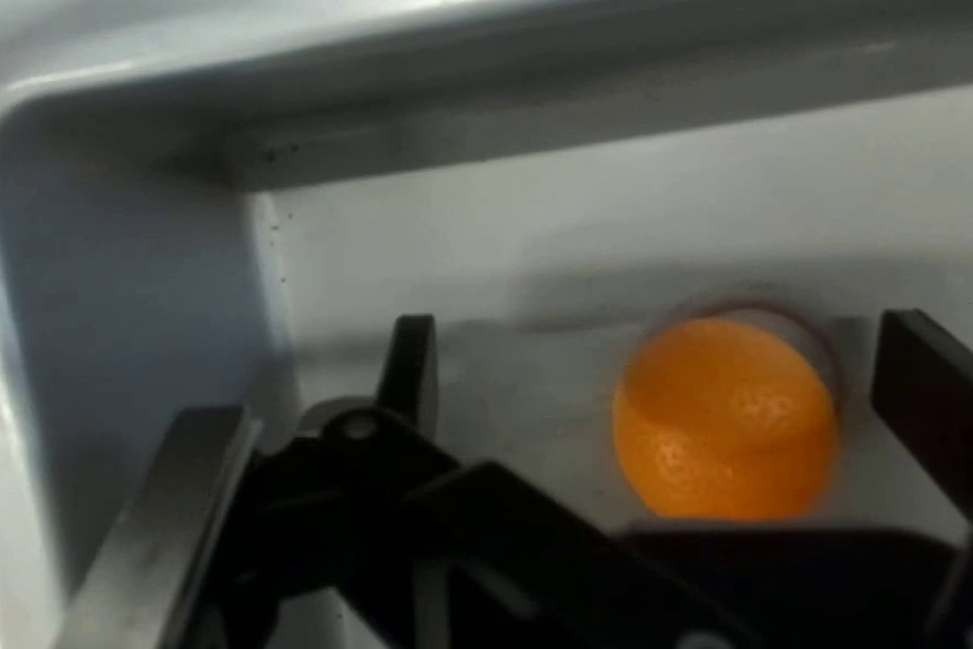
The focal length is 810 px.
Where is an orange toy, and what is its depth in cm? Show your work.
Pixel: (723, 419)
Endpoints: (611, 412), (839, 424)
Apparent size = √((839 - 611)² + (424 - 412)²) = 228 px
Physical size ≈ 4.2 cm
Distance = focal length × physical size / apparent size = 810 × 4.2 / 228 = 14.9 cm
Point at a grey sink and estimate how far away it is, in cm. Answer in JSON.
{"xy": [344, 0], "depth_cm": 10.7}
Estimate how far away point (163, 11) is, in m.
0.111
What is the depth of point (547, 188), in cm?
17.6
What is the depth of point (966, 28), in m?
0.156
